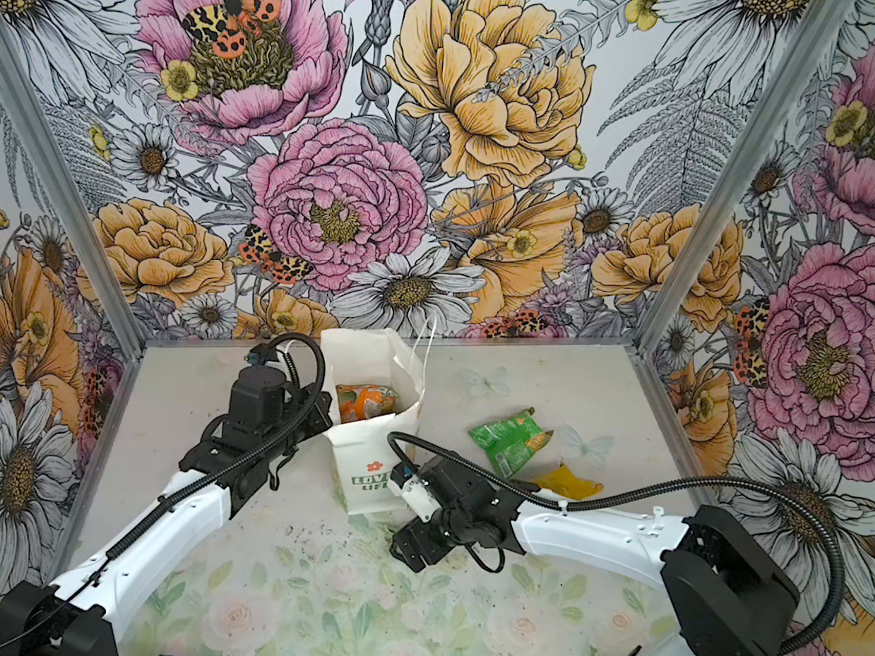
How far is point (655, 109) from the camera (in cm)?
88.6
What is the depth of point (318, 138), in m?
0.920
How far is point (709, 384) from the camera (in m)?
1.063
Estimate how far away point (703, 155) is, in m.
0.944
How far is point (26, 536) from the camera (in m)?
0.886
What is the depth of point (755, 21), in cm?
79.3
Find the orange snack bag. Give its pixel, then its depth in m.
(355, 402), 0.962 m
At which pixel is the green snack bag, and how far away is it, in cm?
(514, 443), 100.4 cm
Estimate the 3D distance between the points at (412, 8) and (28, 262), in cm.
72.8
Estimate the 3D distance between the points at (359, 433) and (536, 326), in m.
0.662
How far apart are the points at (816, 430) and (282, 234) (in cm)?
95.7
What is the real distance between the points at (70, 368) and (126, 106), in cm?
48.0
